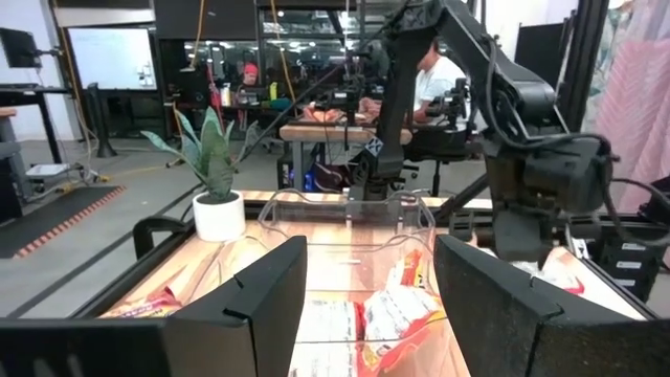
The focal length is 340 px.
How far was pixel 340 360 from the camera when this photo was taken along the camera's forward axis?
0.353 m

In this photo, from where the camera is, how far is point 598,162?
33.3 cm

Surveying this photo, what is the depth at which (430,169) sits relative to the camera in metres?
3.498

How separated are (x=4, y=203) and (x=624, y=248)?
168.67 inches

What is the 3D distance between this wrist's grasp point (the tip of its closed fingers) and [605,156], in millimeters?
347

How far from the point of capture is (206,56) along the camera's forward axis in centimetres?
457.9

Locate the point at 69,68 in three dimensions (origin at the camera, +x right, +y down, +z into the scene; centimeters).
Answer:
(-361.6, -165.0, 451.1)

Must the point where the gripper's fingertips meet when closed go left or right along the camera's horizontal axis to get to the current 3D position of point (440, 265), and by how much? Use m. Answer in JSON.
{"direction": "right", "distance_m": 0.020}

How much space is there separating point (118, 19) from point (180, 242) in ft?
17.583

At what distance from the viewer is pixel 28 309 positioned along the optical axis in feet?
6.207

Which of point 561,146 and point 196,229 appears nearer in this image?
point 561,146

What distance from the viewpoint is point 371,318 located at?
1.219 feet

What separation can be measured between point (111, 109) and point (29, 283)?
12.411 feet

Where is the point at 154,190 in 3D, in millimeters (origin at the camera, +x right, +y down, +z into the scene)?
(-2157, -15, 3955)

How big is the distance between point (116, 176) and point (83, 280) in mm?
2637

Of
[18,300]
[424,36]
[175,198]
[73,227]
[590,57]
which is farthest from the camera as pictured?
[175,198]

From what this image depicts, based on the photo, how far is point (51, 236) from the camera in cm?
277.0

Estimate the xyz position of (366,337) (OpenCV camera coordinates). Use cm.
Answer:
(3.1, 15.9, 36.8)

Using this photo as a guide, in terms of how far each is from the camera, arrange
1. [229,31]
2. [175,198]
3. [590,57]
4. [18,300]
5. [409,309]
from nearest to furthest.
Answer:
1. [409,309]
2. [590,57]
3. [18,300]
4. [175,198]
5. [229,31]

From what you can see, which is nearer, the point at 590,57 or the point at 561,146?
the point at 561,146

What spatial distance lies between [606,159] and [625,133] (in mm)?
2922

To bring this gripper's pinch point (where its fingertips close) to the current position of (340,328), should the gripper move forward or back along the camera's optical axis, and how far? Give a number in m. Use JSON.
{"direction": "forward", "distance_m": 0.287}

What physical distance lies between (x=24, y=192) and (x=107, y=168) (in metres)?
1.470

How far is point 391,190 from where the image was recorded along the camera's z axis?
77.3cm

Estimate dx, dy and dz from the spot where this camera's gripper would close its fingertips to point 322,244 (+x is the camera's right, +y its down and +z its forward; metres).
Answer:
(-0.041, 0.087, 0.567)

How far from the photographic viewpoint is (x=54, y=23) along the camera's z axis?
454.7cm

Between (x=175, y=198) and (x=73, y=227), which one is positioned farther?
(x=175, y=198)
